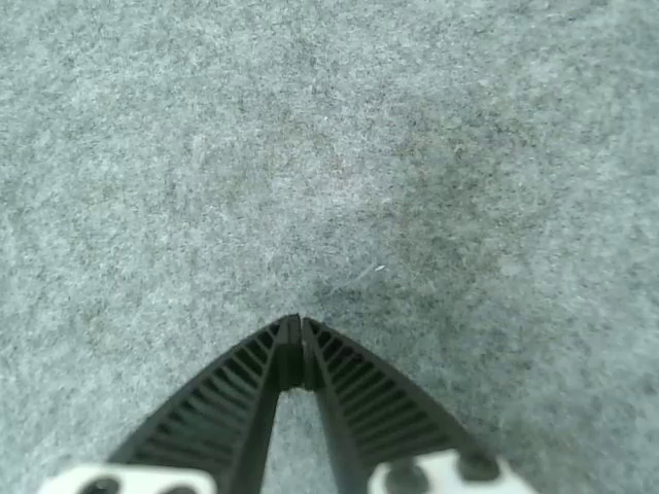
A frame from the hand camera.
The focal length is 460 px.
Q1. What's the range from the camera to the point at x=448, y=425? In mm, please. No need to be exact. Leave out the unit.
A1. 86

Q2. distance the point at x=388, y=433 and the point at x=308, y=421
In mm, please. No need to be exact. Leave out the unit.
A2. 72

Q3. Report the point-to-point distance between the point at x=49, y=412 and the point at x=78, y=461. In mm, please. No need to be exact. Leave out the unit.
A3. 21

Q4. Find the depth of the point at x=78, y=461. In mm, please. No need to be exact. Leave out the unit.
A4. 155

